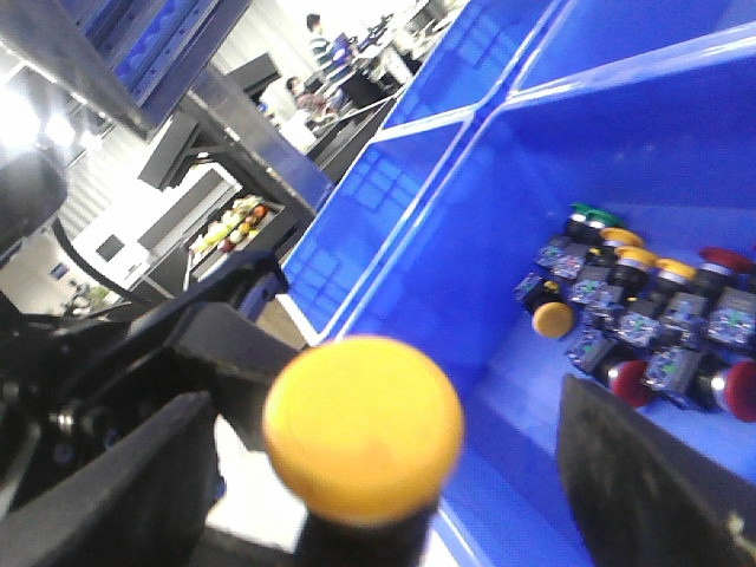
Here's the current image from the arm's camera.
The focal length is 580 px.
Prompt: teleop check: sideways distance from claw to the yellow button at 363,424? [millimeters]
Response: 5 millimeters to the left

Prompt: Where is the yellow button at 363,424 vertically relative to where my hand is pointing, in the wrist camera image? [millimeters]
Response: 9 millimeters up

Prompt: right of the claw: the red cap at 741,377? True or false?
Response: true

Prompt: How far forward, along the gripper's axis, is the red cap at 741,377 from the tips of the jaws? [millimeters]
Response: 220 millimeters

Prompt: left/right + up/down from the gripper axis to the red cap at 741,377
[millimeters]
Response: 222 millimeters to the right, then 118 millimeters down

